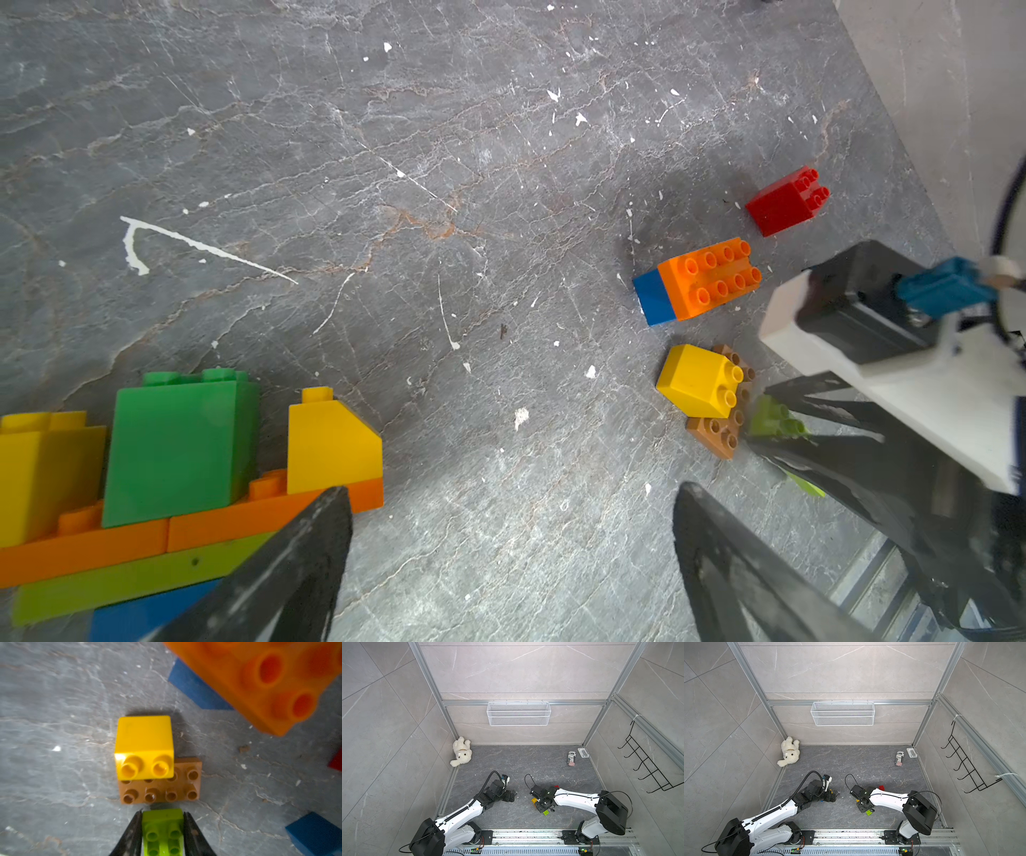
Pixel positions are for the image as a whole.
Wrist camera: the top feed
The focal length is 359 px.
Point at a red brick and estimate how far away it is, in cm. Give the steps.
Pixel: (789, 200)
Edges: (777, 181), (800, 223)
Apparent span = sqrt((800 - 777)^2 + (223 - 181)^2) = 48 px
Actual span: about 3.5 cm
Depth = focal length * actual span / apparent span = 359 * 3.5 / 48 = 26.2 cm
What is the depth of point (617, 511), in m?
0.200
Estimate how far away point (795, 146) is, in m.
0.357
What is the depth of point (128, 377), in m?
0.138
